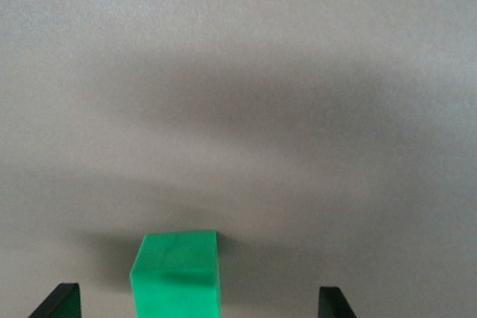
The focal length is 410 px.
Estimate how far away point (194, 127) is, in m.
0.176
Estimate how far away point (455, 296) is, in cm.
19.5
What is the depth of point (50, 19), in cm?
16.4
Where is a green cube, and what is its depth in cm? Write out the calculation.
Location: (179, 286)
Opposite edges: (131, 289), (219, 284)
Apparent size = √((219 − 131)² + (289 − 284)²) = 88 px
Actual size ≈ 3.4 cm
Distance from the camera = focal length × actual size ÷ apparent size = 410 × 3.4 ÷ 88 = 15.8 cm
